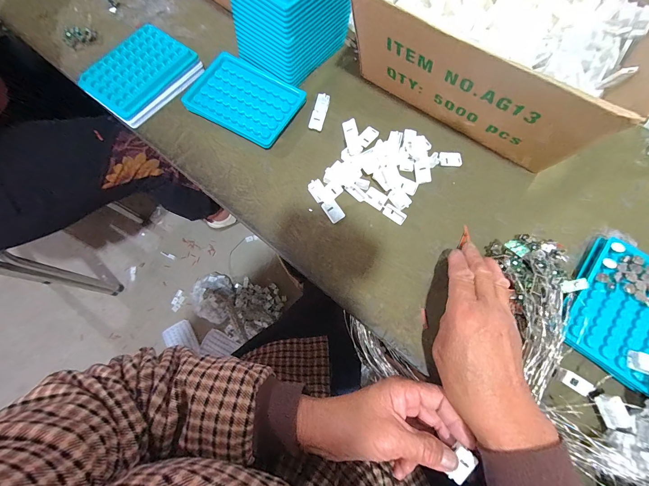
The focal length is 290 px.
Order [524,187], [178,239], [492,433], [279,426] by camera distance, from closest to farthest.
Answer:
[492,433] < [279,426] < [524,187] < [178,239]

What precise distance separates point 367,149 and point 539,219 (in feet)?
0.73

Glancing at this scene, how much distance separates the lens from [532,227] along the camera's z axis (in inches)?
13.46

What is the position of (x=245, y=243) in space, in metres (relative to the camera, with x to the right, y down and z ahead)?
(-0.291, 0.001, 1.059)

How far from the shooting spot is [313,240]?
33.2 cm

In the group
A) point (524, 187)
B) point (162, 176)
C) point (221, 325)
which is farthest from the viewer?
point (221, 325)

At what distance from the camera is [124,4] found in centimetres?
44.3

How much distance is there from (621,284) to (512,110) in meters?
0.22

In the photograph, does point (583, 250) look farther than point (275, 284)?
No

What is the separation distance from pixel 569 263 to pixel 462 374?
0.21m

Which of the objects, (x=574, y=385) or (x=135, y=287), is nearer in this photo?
(x=574, y=385)

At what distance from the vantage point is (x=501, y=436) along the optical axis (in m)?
0.21

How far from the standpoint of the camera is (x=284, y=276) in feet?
3.36

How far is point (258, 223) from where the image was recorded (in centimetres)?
33.8

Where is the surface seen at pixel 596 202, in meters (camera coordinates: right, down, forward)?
(0.330, -0.049, 0.350)

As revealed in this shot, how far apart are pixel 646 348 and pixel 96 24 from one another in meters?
0.79

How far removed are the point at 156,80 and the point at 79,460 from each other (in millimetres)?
403

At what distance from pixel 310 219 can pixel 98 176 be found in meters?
0.52

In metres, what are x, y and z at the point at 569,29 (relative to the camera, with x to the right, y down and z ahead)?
(0.268, -0.234, 0.316)

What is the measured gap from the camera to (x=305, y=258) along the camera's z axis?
322mm

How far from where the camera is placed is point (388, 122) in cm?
37.4

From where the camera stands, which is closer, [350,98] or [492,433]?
[492,433]

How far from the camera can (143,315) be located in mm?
996
